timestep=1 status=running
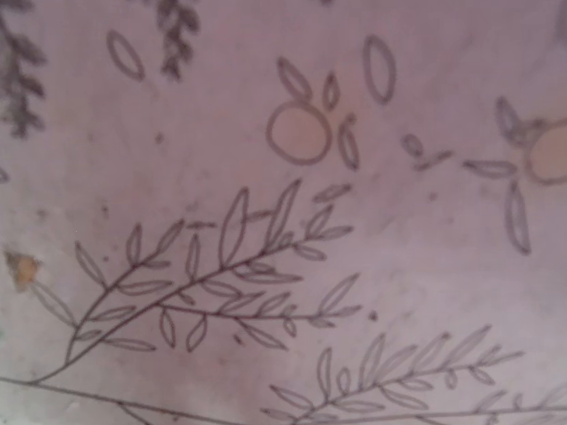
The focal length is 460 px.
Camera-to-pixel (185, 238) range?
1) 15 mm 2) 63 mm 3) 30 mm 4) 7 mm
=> 2
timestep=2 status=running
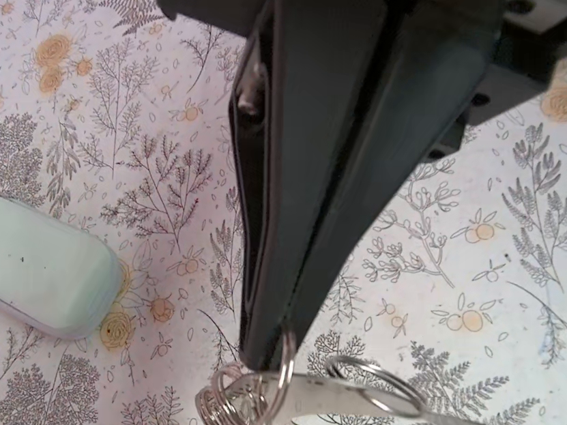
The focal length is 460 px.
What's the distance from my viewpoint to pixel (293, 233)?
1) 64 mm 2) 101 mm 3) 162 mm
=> 2
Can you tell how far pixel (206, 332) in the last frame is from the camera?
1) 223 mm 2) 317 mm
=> 2
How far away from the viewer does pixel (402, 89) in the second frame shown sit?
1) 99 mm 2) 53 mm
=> 1
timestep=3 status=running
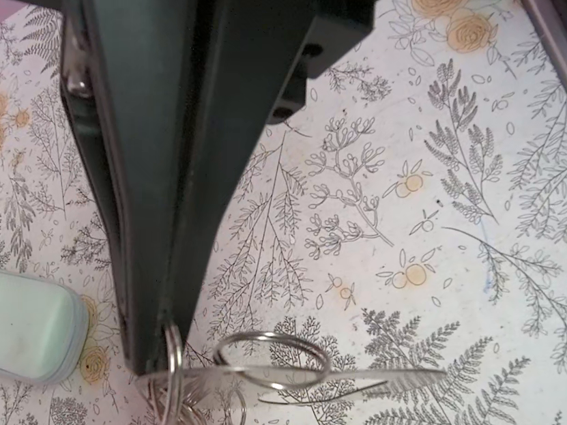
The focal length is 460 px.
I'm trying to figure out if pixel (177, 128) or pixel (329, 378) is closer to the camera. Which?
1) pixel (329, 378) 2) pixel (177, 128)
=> 2
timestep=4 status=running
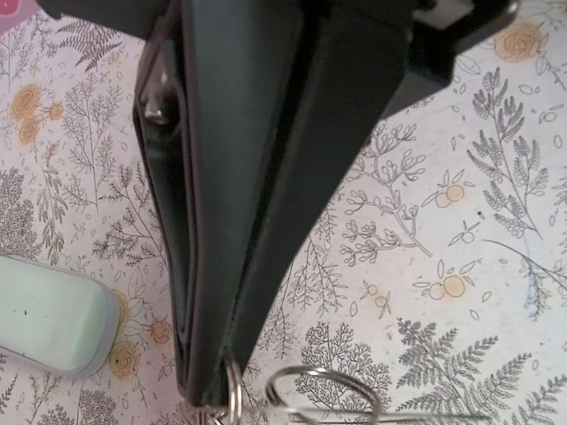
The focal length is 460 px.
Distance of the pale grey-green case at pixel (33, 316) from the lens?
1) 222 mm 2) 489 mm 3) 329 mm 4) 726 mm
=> 3
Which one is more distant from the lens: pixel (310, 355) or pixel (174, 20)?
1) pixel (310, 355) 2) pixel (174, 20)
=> 1
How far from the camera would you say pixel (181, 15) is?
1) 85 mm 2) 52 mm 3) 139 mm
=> 1
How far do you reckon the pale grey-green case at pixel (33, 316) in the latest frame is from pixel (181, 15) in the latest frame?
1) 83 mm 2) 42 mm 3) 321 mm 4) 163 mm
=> 3
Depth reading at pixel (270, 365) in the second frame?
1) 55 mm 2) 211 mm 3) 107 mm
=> 3
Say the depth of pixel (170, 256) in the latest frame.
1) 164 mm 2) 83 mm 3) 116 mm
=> 3
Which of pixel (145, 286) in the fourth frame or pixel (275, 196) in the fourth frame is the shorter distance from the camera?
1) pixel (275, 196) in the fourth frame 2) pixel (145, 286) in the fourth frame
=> 1
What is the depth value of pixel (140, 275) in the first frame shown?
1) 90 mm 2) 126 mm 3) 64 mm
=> 3
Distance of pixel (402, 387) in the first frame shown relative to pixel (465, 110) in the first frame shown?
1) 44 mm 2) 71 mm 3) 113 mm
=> 1
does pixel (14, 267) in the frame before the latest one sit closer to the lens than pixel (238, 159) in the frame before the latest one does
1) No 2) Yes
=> 1
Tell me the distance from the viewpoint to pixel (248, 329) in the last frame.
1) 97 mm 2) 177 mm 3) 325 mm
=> 1
